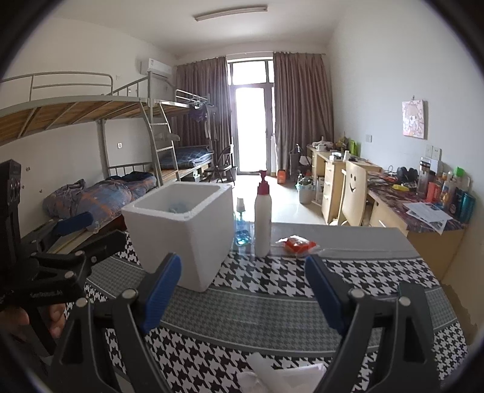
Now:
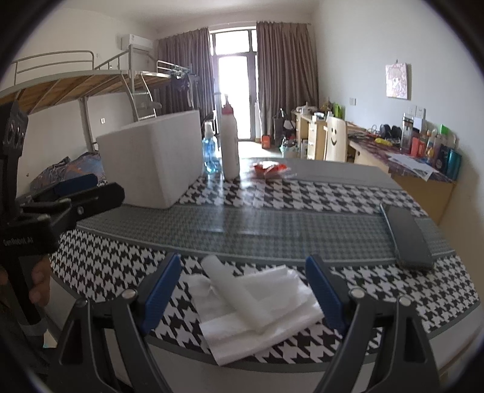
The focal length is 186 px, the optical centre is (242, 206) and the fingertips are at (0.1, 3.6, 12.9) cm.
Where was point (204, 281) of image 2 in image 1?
[251, 375]
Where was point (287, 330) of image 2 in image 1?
out of view
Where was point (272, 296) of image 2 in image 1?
[304, 383]
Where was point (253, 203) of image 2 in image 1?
[286, 290]
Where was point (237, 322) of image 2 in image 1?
out of view
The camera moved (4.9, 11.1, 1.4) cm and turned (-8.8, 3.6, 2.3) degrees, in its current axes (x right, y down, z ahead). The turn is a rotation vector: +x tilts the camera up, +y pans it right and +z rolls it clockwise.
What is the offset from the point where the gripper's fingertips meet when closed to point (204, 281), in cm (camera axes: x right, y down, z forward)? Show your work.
In image 1: (251, 375)
Lens distortion: too large to triangulate
Depth ≈ 18.6 cm
Right of the camera ≈ -4.1 cm
Down from the camera ≈ 8.1 cm
Offset = (right, down, depth) − fingertips = (-4.1, 8.1, 18.6) − (0.1, 3.6, 12.9) = (-4.2, 4.5, 5.7) cm
Would the fingertips close on that exact spot? no
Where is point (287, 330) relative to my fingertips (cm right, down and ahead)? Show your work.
In image 1: out of view, so can't triangulate
Depth ≈ 13.1 cm
Right of the camera ≈ 3.9 cm
Down from the camera ≈ 10.7 cm
Offset = (right, down, depth) − fingertips = (3.9, 10.7, 13.1) − (0.1, 3.6, 12.9) = (3.8, 7.1, 0.2) cm
Would the fingertips close on that exact spot? no
